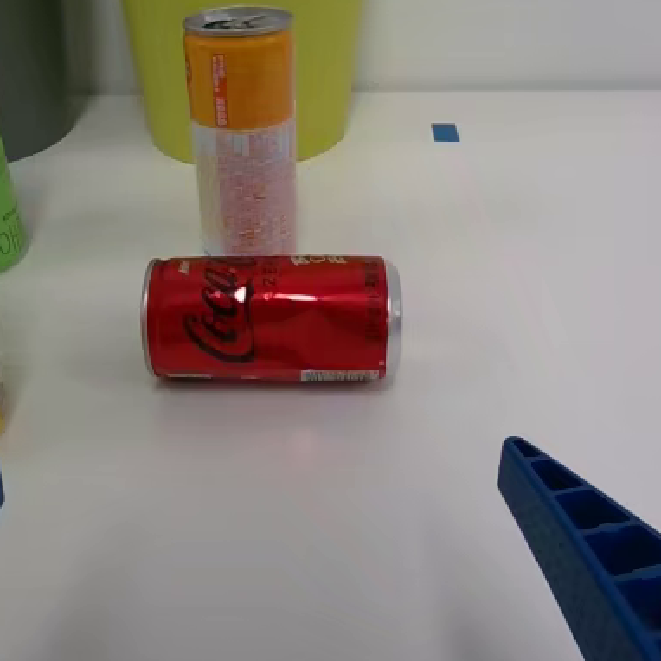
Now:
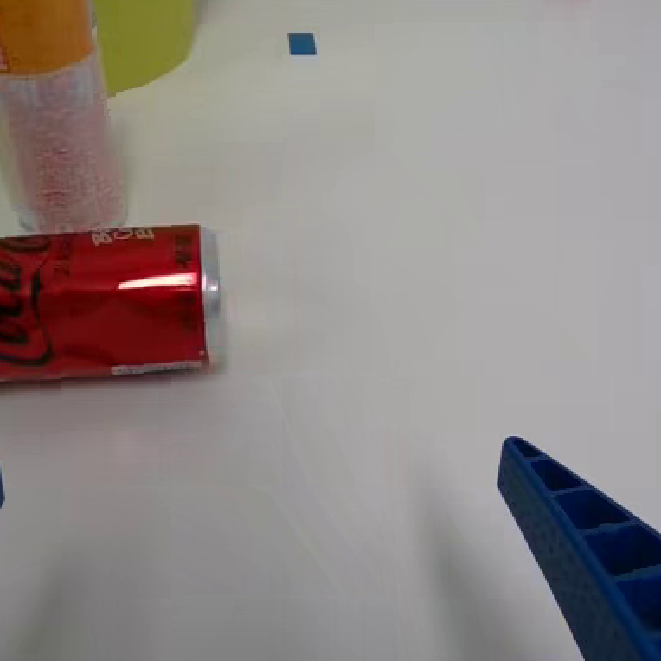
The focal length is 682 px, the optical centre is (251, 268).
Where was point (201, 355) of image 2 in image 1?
[380, 366]
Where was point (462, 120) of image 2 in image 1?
[604, 196]
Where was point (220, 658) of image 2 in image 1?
[406, 614]
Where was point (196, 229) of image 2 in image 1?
[380, 260]
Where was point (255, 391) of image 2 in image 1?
[423, 406]
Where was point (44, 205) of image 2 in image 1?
[238, 242]
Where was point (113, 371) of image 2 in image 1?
[301, 375]
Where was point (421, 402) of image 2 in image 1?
[580, 426]
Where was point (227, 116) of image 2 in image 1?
[382, 187]
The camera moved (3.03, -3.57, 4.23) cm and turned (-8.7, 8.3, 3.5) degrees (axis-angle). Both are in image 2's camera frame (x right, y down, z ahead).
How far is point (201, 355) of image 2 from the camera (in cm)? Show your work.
In image 1: (380, 366)
Lens distortion: small
Without the rotation = (380, 366) rotated by (8.7, -8.3, -3.5) degrees = (281, 256)
Parallax in y = 256 - 355 = -99 px
Pixels from centre = 256 - 268 = -12 px
Depth = (focal length * move down - pixels from centre * move ahead) / parallax = (682 * (-3.57) - (-12) * 4.23) / (-99) = (-2434.74 - (-50.76)) / (-99) = -2383.98 / (-99) = 24.1 cm
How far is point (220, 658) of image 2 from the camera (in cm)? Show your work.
In image 1: (406, 614)
Lens distortion: small
Without the rotation = (406, 614) rotated by (8.7, -8.3, -3.5) degrees = (314, 480)
Parallax in y = 480 - 658 = -178 px
Pixels from centre = 480 - 268 = 212 px
Depth = (focal length * move down - pixels from centre * move ahead) / parallax = (682 * (-3.57) - 212 * 4.23) / (-178) = (-2434.74 - 896.76) / (-178) = -3331.5 / (-178) = 18.7 cm
